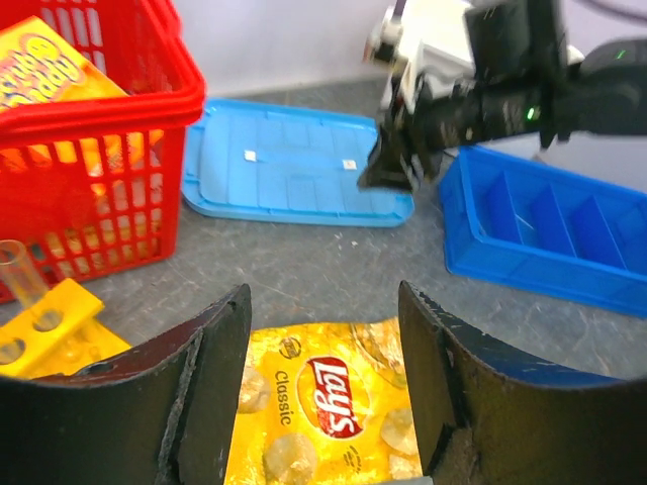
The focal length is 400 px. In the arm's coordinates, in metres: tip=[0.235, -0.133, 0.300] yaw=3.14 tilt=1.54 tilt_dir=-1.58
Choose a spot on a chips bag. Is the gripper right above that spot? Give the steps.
Chips bag: pixel (325, 416)
Going straight down, the gripper lands at: (264, 448)
Offset right in the image ≈ 0.056 m
Offset up in the image ≈ 0.033 m
Image right, in the arm's axes = (cos(yaw), sin(yaw)) = (cos(3.14), sin(3.14)) = (-1.000, 0.002)
Image up, in the arm's axes = (-sin(yaw), cos(yaw)) = (-0.002, -1.000)
Move = offset right · image right + offset up · image up = 0.056 · (-1.000, 0.002) + 0.033 · (-0.002, -1.000) = (-0.056, -0.033) m
New position = tip + move = (0.235, -0.133) + (-0.056, -0.033) = (0.179, -0.166) m
Length of the move = √((-0.056)² + (-0.033)²) = 0.065 m
Lined up (within 0.02 m)? 0.065 ≥ 0.02, so no
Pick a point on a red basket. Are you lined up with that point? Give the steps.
Red basket: pixel (79, 237)
Going straight down, the gripper lands at: (264, 448)
Offset right in the image ≈ -0.190 m
Offset up in the image ≈ 0.153 m
Image right, in the arm's axes = (cos(yaw), sin(yaw)) = (cos(3.14), sin(3.14)) = (-1.000, 0.002)
Image up, in the arm's axes = (-sin(yaw), cos(yaw)) = (-0.002, -1.000)
Move = offset right · image right + offset up · image up = -0.190 · (-1.000, 0.002) + 0.153 · (-0.002, -1.000) = (0.190, -0.153) m
New position = tip + move = (0.235, -0.133) + (0.190, -0.153) = (0.425, -0.286) m
Length of the move = √(0.190² + (-0.153)²) = 0.244 m
Lined up (within 0.02 m)? 0.244 ≥ 0.02, so no
